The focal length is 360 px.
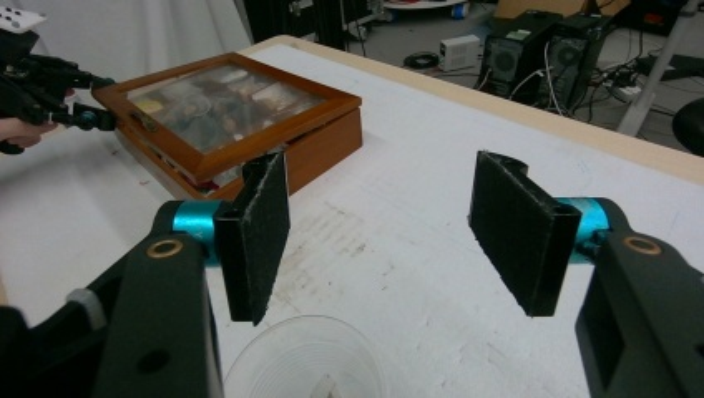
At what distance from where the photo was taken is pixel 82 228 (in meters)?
0.37

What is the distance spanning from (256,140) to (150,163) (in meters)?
0.13

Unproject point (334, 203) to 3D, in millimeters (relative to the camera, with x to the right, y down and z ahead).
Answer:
(-17, 5, 362)

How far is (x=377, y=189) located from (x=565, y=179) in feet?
0.61

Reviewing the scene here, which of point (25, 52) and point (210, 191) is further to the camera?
point (25, 52)

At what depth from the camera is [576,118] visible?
1.60 m

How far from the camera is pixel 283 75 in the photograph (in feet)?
1.49

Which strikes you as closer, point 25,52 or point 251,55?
point 25,52

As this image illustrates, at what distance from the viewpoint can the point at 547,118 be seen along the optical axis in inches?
18.18

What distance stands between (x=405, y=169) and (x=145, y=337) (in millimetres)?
354

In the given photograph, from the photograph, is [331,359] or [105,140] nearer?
[331,359]

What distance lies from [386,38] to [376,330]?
2538 mm

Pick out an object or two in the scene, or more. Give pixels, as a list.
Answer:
- clear cup [306,362]

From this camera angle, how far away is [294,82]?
437 mm

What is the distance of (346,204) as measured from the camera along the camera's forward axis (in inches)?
14.11

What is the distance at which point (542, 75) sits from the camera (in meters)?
1.52

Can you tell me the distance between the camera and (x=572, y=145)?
0.39m

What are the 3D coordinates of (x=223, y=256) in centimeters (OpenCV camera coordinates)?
(-2.7, 1.2, 7.7)
